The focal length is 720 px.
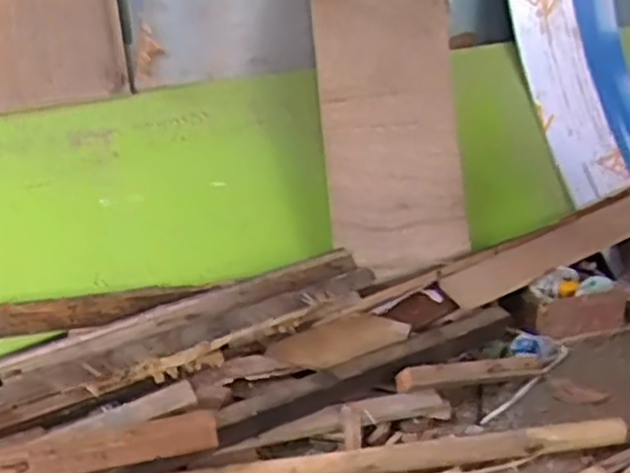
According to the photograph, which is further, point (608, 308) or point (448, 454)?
point (608, 308)

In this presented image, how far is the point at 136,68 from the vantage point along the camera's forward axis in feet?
4.989

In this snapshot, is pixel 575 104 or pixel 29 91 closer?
pixel 29 91

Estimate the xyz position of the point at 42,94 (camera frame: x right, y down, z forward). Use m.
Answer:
(-0.576, -0.301, 1.491)

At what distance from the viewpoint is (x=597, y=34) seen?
4.977 feet

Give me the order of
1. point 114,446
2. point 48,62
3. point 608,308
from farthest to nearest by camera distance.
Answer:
point 608,308 > point 48,62 > point 114,446

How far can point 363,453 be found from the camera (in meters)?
1.197

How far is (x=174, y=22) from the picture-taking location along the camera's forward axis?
1.565m

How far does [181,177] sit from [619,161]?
3.334ft

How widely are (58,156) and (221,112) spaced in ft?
1.187

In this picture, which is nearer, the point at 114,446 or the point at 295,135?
the point at 114,446

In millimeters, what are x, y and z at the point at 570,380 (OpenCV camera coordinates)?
(507, 288, 1482)

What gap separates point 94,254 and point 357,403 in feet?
2.154

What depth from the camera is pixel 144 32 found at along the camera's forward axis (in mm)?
1470

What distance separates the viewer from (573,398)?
1444mm

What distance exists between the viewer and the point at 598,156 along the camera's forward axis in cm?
177.2

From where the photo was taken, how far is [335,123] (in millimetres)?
1532

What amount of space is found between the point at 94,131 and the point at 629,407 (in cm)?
120.4

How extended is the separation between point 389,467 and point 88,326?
0.619m

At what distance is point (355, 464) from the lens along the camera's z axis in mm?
1193

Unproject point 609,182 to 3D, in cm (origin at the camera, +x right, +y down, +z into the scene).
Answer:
(73.8, -13.6, 187.9)

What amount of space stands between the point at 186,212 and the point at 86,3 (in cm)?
48.2

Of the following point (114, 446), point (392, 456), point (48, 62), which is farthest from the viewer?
point (48, 62)
